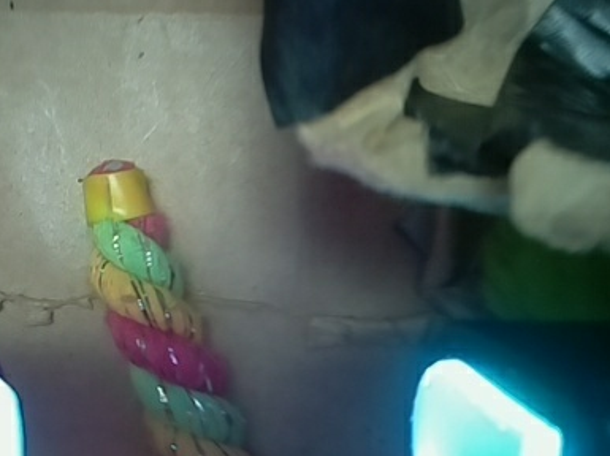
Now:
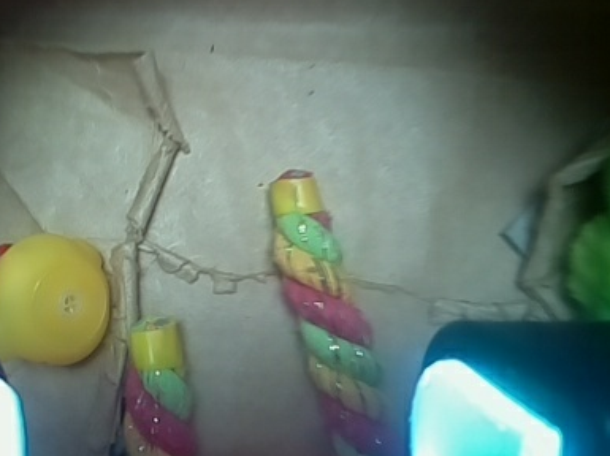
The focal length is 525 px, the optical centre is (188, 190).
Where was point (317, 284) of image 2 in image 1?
[138, 316]
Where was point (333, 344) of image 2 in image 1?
[163, 394]
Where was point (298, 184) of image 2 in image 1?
[113, 180]
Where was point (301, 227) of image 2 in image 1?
[115, 239]
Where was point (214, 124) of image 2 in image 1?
[17, 104]
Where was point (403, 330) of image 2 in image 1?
[270, 359]
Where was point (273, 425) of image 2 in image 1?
out of view
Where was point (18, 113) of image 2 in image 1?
out of view
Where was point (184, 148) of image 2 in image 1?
out of view
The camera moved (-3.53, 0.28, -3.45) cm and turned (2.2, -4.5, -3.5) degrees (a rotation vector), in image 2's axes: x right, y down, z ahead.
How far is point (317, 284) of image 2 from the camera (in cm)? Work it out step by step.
Same point in image 1: (138, 316)
Lens distortion: small
With the camera's turn undone = (138, 316) rotated by (-2.2, 4.5, 3.5) degrees = (171, 335)
Shift in x = 171 - 317 = -146 px
Pixels from centre = 171 - 188 = -17 px
Depth = (focal length * move right - pixels from centre * move ahead) / shift = (525 * (-3.53) - (-17) * (-3.45)) / (-146) = (-1853.25 - 58.65) / (-146) = -1911.9 / (-146) = 13.1 cm
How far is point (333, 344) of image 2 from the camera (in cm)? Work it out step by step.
Same point in image 1: (163, 394)
Lens distortion: small
With the camera's turn undone = (163, 394) rotated by (-2.2, 4.5, 3.5) degrees = (191, 417)
Shift in x = 191 - 333 = -142 px
Pixels from centre = 191 - 188 = 3 px
Depth = (focal length * move right - pixels from centre * move ahead) / shift = (525 * (-3.53) - 3 * (-3.45)) / (-142) = (-1853.25 - (-10.35)) / (-142) = -1842.9 / (-142) = 13.0 cm
